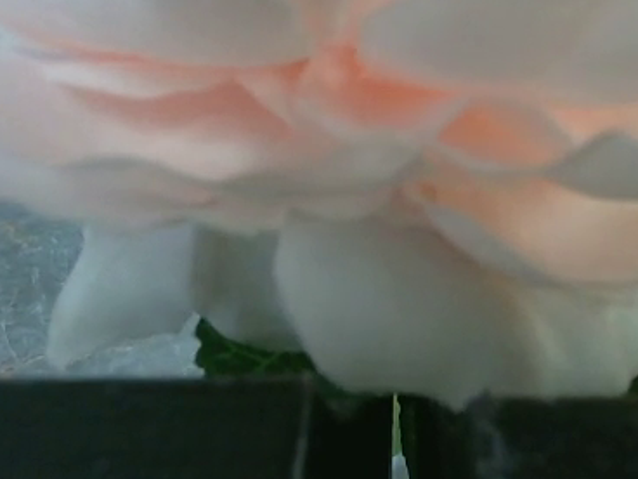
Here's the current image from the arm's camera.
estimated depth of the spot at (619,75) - 6.4 cm
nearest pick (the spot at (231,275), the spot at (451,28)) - the spot at (451,28)
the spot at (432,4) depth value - 6.2 cm
